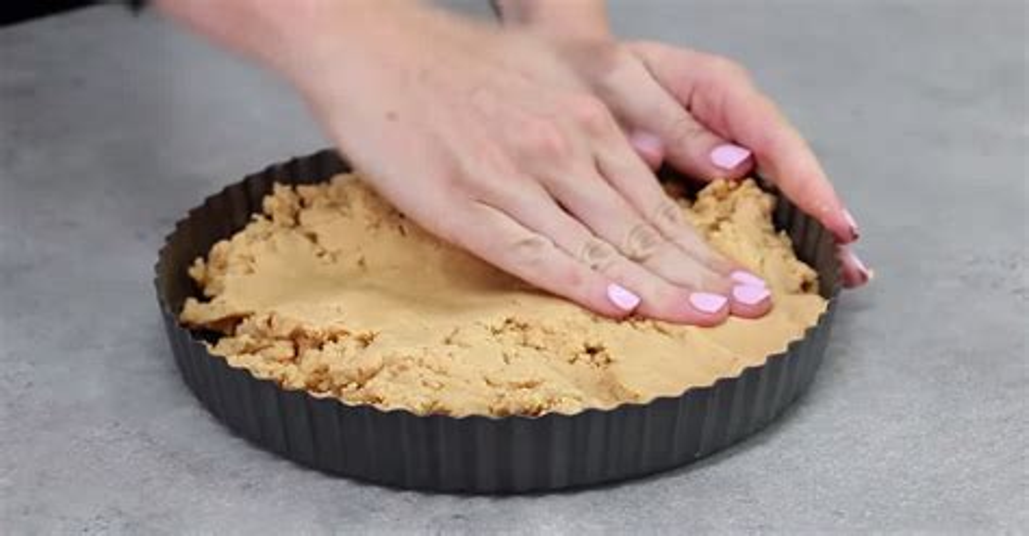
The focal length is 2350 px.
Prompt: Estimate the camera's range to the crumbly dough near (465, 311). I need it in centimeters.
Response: 88.7cm

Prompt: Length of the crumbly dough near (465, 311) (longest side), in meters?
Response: 0.232m

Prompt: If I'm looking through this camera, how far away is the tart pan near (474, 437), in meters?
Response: 0.813m

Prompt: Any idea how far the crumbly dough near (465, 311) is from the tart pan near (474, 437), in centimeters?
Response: 8.6cm

